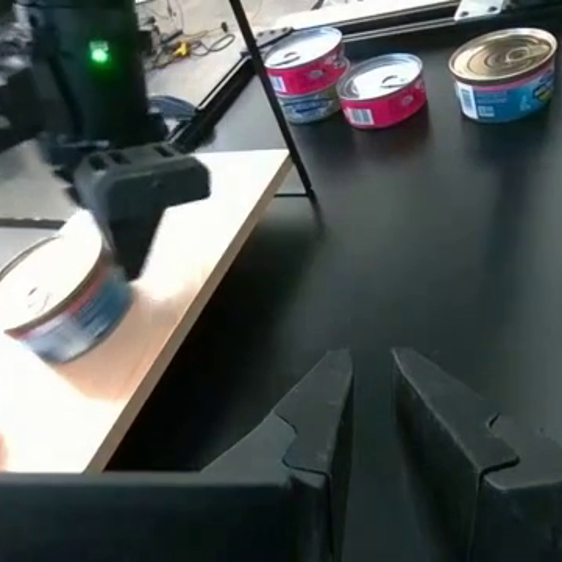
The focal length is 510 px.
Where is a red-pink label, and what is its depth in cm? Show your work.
Pixel: (369, 114)
Edge pixels: (347, 118), (425, 96)
Size in pixels = √((425 − 347)² + (118 − 96)²) = 81 px
True size ≈ 7.9 cm
Distance from the camera = focal length × true size / size in pixels = 510 × 7.9 / 81 = 49.7 cm
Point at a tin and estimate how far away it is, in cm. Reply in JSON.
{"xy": [501, 64], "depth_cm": 42.8}
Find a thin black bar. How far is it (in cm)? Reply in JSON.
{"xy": [303, 177], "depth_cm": 44.1}
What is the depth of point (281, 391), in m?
0.316
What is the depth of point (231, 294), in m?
0.393
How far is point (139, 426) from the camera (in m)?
0.332
